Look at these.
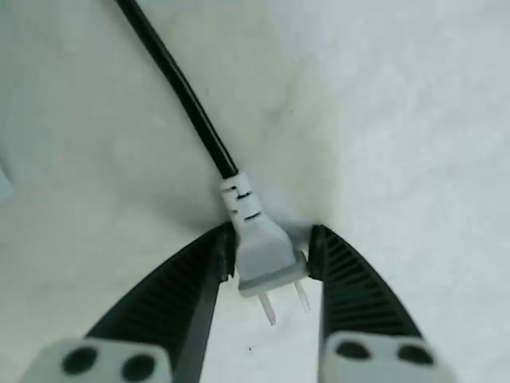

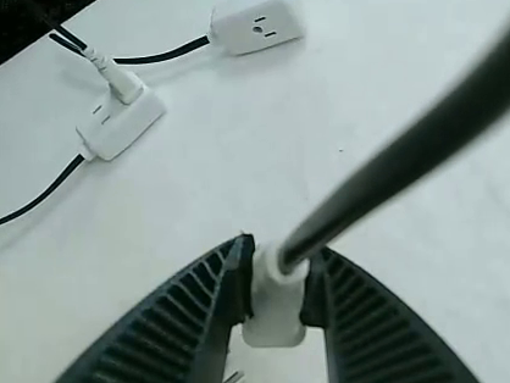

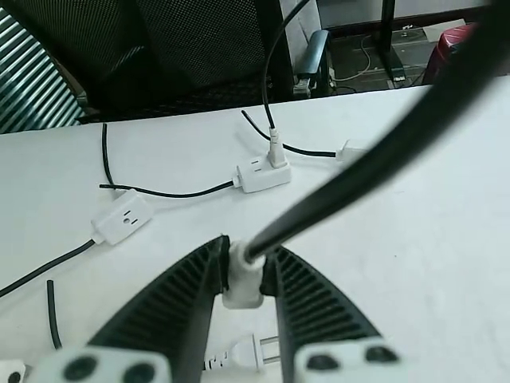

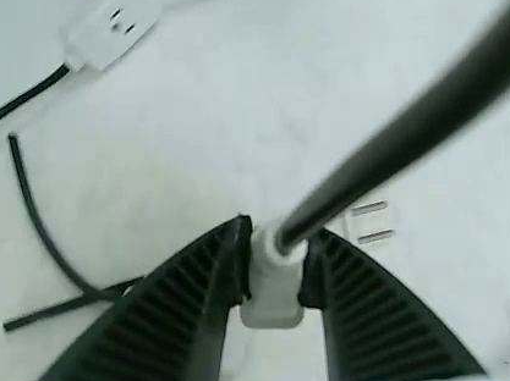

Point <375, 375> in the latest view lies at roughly 87 millimeters from the camera.
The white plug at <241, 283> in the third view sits 122 millimeters from the camera.
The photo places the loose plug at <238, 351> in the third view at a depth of 246 millimeters.
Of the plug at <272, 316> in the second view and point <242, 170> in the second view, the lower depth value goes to the plug at <272, 316> in the second view.
